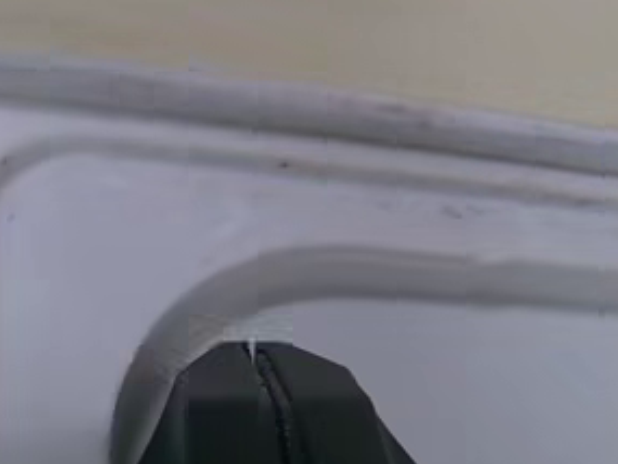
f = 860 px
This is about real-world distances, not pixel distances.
| distance the spot at pixel x=83, y=107 to the spot at pixel x=79, y=306 | 2.7 centimeters |
| true distance the spot at pixel x=341, y=274 to the spot at pixel x=610, y=165 | 4.8 centimeters |
| the spot at pixel x=118, y=241 depth from viewpoint | 10.3 centimeters |
| direct distance the spot at pixel x=113, y=118–the spot at pixel x=96, y=308 | 2.7 centimeters |
| the spot at pixel x=96, y=308 depth value | 9.7 centimeters |
| foreground pick, the spot at pixel x=610, y=165 vs the spot at pixel x=79, y=306 | The spot at pixel x=79, y=306 |
| the spot at pixel x=83, y=107 camera range | 10.9 centimeters |
